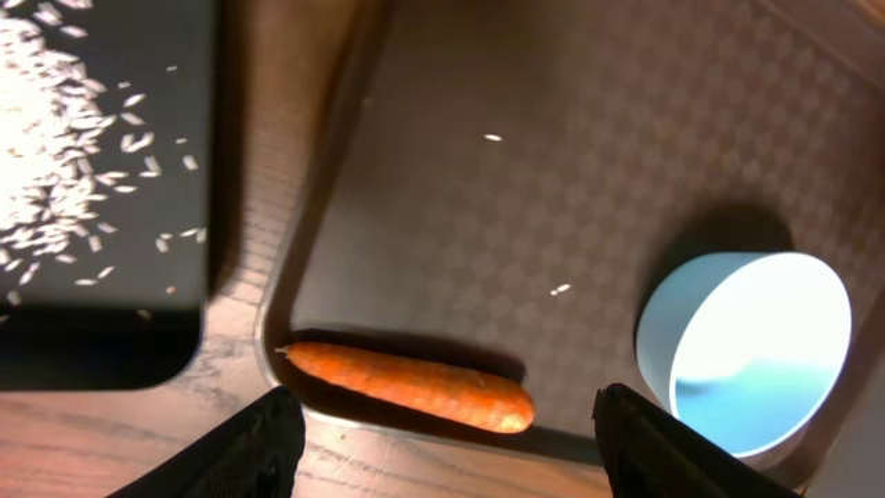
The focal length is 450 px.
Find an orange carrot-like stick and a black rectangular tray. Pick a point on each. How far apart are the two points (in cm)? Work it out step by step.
Orange carrot-like stick: pixel (457, 393), depth ≈ 22.4 cm
Black rectangular tray: pixel (575, 143), depth ≈ 23.4 cm
Gap across the image ≈ 14.2 cm
Depth gap = 23.4 − 22.4 = 1.0 cm
Total distance = √(gap across the image² + depth gap²) = √(14.2² + 1.0²) = 14.2 cm
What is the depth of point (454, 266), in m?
0.233
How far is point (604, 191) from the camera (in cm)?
24.5
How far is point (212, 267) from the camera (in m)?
0.205
